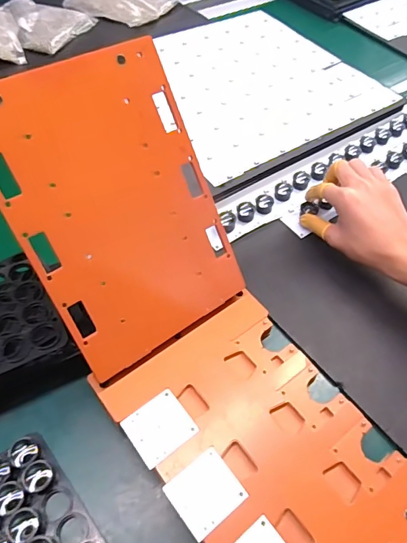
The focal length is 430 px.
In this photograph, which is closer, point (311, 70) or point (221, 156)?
point (221, 156)

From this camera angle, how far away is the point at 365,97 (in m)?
0.674

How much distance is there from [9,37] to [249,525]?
76.1 centimetres

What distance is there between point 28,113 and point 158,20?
0.620m

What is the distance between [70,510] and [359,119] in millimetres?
612

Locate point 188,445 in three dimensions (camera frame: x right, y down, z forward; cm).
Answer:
(-1.2, 13.6, 34.2)

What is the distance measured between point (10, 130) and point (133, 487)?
287 millimetres

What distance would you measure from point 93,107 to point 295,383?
10.99 inches

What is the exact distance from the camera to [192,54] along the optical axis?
2.365 feet

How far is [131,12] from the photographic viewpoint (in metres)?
0.786

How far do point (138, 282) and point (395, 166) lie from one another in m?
0.413

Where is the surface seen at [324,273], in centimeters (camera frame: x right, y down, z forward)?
(13.8, 0.2, 48.9)

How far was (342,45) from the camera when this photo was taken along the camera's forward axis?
0.869 meters

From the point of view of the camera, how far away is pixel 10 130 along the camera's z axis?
0.298m

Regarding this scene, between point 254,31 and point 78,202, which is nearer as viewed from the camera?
point 78,202

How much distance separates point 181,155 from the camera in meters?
0.364

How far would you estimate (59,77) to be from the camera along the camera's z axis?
31.2 cm

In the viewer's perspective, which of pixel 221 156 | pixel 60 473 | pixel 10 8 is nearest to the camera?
pixel 60 473

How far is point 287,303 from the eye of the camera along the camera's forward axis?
455mm

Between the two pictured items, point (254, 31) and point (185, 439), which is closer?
point (185, 439)

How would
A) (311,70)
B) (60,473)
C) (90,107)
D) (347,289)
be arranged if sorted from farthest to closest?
(311,70)
(347,289)
(60,473)
(90,107)

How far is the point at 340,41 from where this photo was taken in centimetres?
86.8

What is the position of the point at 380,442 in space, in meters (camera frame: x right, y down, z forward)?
(0.158, 0.152, 0.382)
